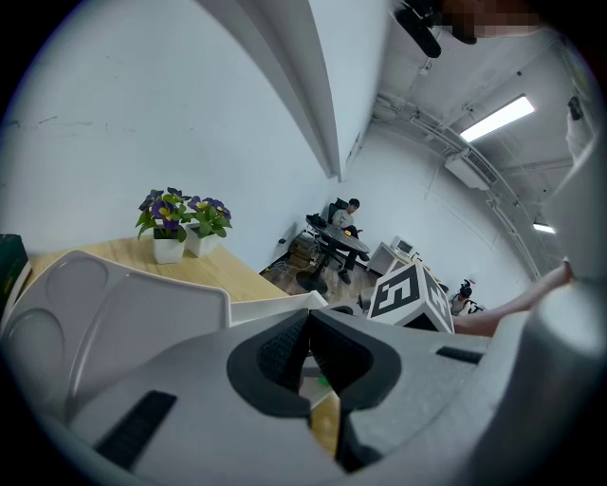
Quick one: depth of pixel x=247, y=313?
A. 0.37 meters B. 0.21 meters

B

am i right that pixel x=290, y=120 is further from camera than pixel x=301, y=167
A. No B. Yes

A

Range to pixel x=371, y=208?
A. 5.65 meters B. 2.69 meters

B

